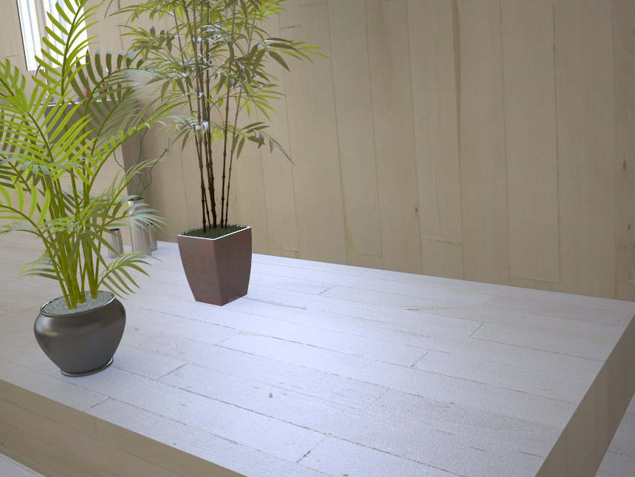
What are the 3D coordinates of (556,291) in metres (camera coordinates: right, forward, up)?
(0.85, 2.33, -0.19)

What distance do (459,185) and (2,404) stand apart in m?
1.69

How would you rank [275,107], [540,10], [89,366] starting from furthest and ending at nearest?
[275,107] → [540,10] → [89,366]

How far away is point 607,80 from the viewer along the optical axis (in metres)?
2.04

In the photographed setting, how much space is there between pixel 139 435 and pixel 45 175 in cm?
67

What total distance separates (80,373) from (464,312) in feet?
3.99

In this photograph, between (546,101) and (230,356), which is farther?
(546,101)

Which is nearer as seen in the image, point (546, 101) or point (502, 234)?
point (546, 101)

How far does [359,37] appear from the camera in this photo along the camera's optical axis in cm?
254

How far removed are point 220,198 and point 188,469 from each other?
6.05 ft

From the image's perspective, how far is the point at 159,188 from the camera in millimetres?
3498

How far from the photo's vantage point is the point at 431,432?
5.00ft

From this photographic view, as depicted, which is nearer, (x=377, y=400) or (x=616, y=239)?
(x=377, y=400)

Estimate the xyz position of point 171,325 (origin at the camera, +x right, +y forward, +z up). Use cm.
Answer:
(-51, 234, -30)

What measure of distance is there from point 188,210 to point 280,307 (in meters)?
1.18

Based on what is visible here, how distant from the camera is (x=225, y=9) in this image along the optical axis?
2389mm

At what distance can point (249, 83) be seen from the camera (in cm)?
230

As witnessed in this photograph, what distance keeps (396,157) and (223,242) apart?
758 millimetres

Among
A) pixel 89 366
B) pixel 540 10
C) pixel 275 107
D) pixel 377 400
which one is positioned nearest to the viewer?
pixel 377 400

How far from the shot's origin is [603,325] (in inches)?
79.3

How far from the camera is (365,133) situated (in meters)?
2.64

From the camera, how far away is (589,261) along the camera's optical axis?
2.23 metres

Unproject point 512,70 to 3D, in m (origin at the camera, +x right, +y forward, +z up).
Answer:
(0.68, 2.21, 0.58)
